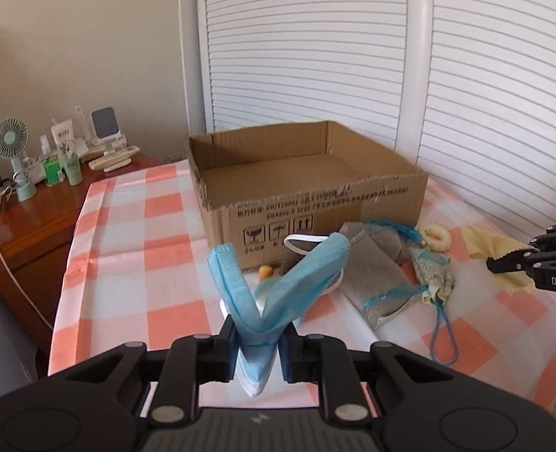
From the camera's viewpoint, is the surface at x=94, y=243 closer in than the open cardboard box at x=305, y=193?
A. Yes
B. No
B
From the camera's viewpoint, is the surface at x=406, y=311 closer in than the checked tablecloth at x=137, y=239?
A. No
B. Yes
B
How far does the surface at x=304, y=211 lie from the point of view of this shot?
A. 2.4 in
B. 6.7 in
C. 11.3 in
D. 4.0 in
C
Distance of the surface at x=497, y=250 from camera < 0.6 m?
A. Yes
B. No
A
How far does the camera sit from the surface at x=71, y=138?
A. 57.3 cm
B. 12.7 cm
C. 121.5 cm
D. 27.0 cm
A
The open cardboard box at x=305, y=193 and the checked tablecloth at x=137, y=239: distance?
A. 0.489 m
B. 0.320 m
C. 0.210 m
C
